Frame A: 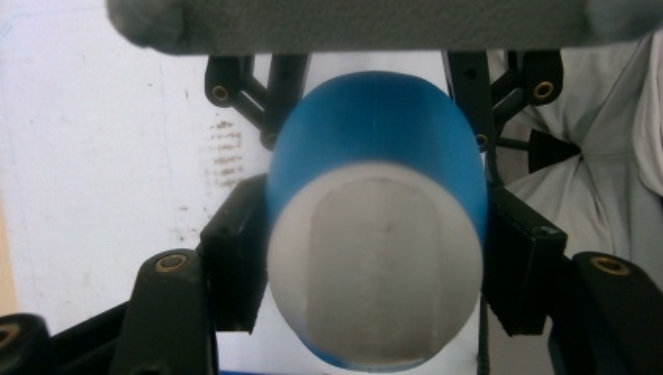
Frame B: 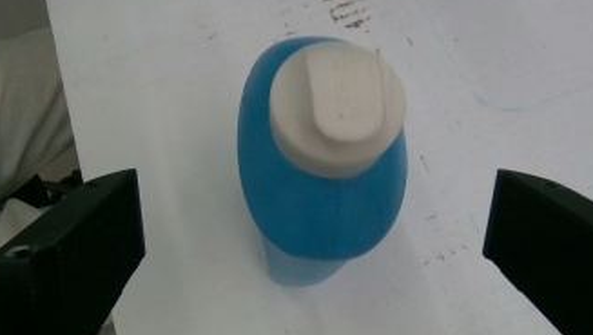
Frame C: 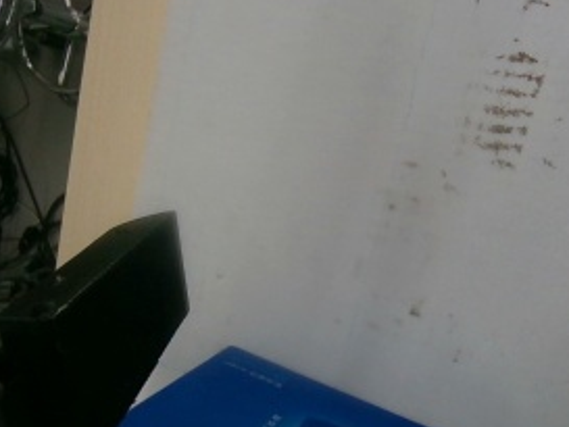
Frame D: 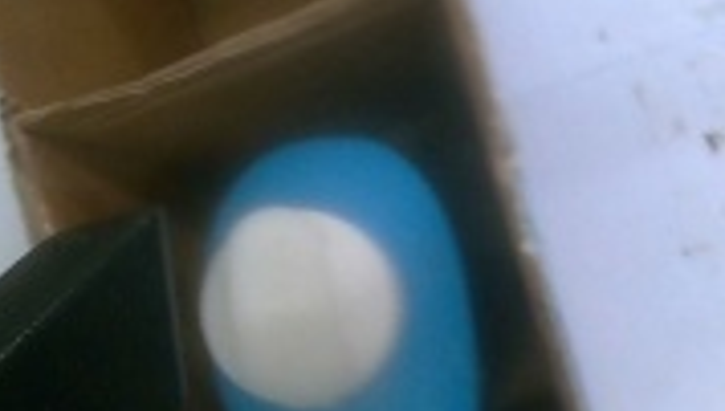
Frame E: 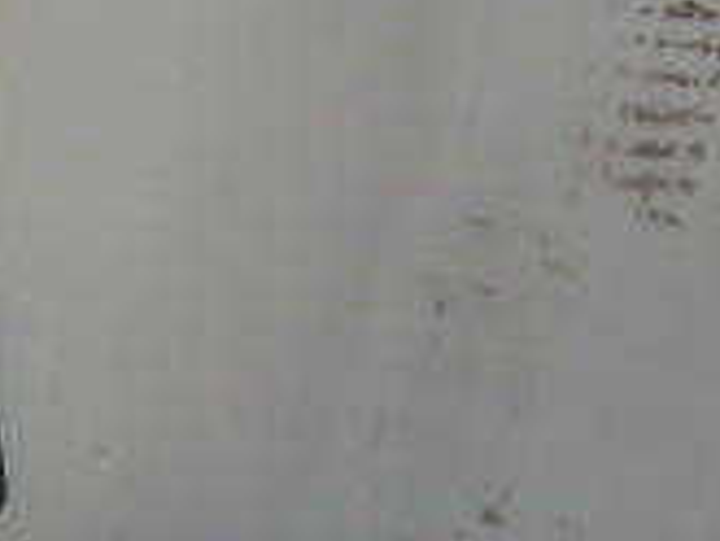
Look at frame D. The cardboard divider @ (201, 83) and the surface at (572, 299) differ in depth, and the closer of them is the cardboard divider @ (201, 83).
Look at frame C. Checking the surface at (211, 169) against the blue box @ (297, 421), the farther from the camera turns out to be the surface at (211, 169).
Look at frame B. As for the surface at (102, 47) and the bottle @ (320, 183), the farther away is the surface at (102, 47).
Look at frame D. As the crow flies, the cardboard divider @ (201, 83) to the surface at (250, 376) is 7 centimeters.
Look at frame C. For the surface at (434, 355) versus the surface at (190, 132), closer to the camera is the surface at (434, 355).
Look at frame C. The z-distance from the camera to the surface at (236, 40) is 34 centimeters.
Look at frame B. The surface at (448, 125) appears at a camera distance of 31 centimeters.
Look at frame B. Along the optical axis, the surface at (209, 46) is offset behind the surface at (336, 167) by 22 centimeters.
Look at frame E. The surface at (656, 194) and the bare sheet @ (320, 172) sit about 12 centimeters from each other.
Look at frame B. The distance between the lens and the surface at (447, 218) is 28 centimeters.
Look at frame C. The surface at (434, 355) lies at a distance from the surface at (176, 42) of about 30 centimeters.
